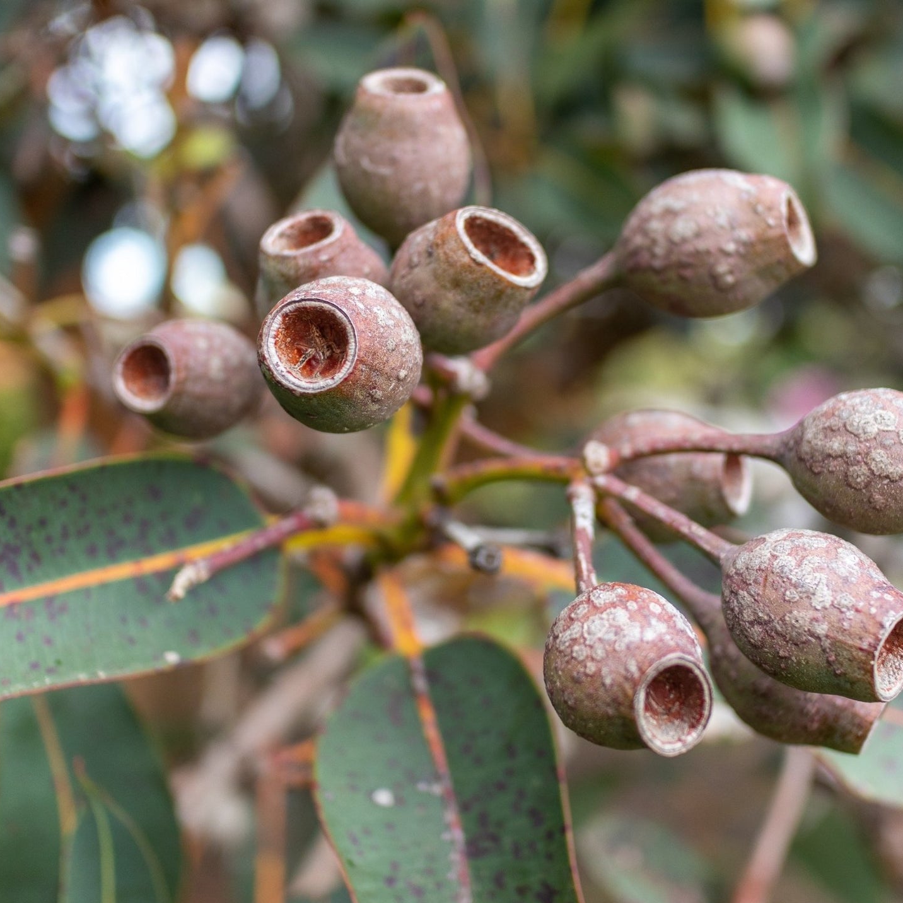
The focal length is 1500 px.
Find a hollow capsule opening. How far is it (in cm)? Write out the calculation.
Pixel: (674, 706)
Endpoints: (664, 755), (684, 656)
Apparent size = sqrt((684 - 664)^2 + (755 - 656)^2) = 101 px
Physical size ≈ 1.3 cm
Distance from the camera = focal length * physical size / apparent size = 1500 * 1.3 / 101 = 19.3 cm
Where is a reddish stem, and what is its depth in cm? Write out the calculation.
Pixel: (275, 534)
Endpoints: (172, 581), (378, 509)
Apparent size = sqrt((378 - 172)^2 + (581 - 509)^2) = 218 px
Physical size ≈ 3.4 cm
Distance from the camera = focal length * physical size / apparent size = 1500 * 3.4 / 218 = 23.4 cm
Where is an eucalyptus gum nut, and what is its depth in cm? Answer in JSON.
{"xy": [888, 460], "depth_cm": 19.7}
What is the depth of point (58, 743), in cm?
28.6
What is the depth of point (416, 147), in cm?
22.6
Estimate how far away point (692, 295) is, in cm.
22.9
